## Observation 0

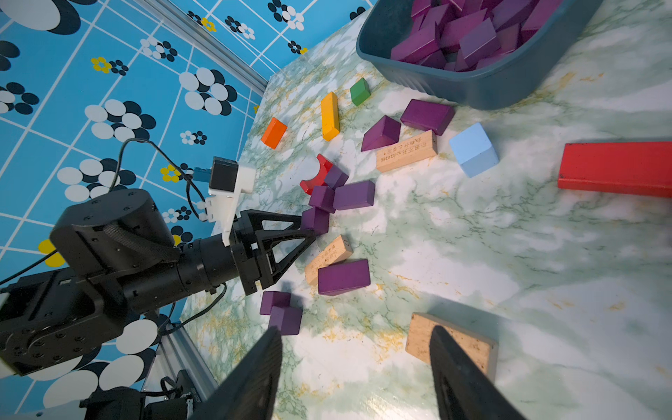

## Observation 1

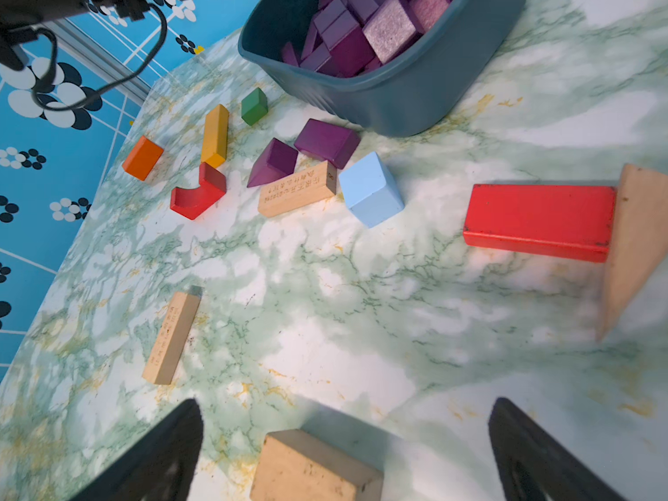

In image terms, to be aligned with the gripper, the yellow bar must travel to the right.
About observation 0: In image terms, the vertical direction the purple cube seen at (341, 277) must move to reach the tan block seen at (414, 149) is up.
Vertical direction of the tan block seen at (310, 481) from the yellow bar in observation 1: down
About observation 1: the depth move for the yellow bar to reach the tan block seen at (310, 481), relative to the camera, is closer
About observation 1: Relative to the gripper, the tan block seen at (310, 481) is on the left.
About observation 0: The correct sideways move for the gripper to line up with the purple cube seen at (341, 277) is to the left.
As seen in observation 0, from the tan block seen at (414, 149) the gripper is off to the left.
